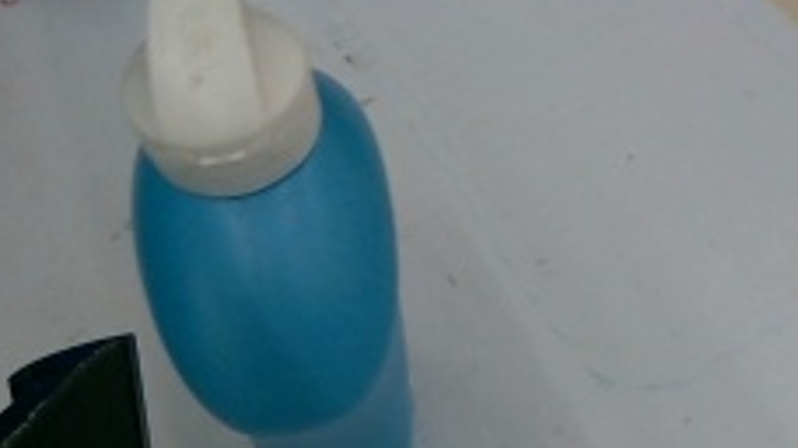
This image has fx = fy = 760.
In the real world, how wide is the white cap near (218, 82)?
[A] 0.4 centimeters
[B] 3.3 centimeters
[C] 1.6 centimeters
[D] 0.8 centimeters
[B]

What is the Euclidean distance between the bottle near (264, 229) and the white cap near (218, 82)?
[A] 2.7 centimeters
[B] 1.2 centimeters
[A]

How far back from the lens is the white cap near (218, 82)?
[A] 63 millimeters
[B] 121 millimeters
[B]

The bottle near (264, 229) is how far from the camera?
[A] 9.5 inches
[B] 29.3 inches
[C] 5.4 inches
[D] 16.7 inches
[C]

